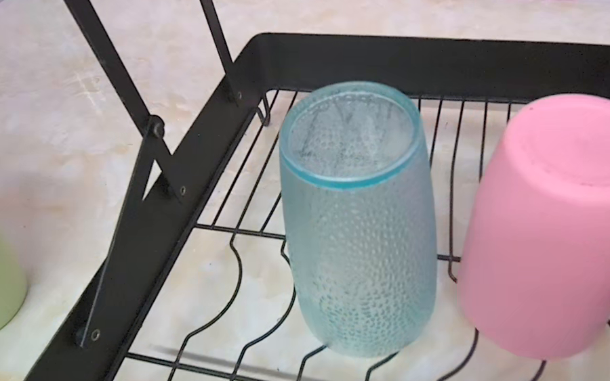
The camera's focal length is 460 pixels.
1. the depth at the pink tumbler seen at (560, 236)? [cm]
The distance from the camera to the pink tumbler seen at (560, 236) is 16.4 cm.
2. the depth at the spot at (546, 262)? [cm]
The distance from the camera to the spot at (546, 262) is 17.4 cm.
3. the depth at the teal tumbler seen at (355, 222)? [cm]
The distance from the camera to the teal tumbler seen at (355, 222) is 17.3 cm.
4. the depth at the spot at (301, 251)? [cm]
The distance from the camera to the spot at (301, 251) is 20.1 cm.
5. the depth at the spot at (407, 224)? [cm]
The distance from the camera to the spot at (407, 224) is 17.9 cm.
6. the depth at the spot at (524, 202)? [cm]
The distance from the camera to the spot at (524, 202) is 16.8 cm.
